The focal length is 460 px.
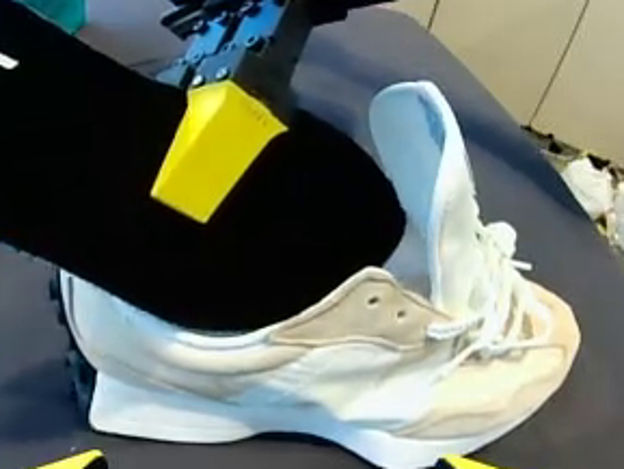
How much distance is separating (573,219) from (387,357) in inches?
15.34

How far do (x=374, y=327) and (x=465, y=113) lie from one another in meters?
0.495

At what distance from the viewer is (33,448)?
17.7 centimetres

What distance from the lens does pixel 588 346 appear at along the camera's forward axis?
1.047ft

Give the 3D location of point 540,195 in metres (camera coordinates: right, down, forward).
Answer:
(0.261, -0.050, 0.474)

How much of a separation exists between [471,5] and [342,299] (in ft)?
7.482

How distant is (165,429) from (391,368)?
11.0 cm

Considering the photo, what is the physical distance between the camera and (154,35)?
1.901 feet

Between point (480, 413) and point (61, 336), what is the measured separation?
0.230 meters

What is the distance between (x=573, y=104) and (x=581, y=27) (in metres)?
0.504

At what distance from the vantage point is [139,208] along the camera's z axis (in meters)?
0.122

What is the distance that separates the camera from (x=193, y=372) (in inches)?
6.46

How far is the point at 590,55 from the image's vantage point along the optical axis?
210.0 centimetres

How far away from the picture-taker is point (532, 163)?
0.532 meters

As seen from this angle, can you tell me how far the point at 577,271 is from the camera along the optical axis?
0.390m

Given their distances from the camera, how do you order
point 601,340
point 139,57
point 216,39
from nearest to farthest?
point 216,39
point 601,340
point 139,57

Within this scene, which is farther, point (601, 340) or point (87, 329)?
point (601, 340)

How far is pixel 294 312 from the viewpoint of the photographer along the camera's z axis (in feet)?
0.548

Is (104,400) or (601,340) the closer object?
(104,400)

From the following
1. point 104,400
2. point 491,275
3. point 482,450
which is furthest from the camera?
point 482,450

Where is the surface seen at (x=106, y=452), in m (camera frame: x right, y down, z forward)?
(-0.099, 0.105, 0.188)

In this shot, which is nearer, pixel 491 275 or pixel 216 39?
pixel 216 39

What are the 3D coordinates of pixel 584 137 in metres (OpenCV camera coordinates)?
(1.726, -0.656, 2.491)
